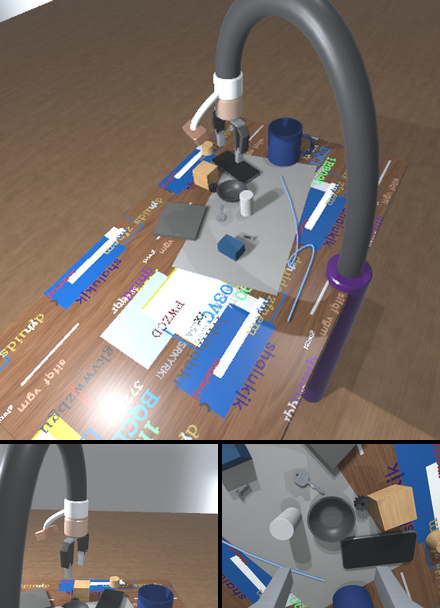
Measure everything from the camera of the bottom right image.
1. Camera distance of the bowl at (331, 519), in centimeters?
23.0
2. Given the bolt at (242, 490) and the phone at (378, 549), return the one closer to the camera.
bolt
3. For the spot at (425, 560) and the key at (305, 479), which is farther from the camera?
spot at (425, 560)
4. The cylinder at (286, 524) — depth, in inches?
6.8
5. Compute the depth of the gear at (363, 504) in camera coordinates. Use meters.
0.215
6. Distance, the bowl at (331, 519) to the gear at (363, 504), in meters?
0.060
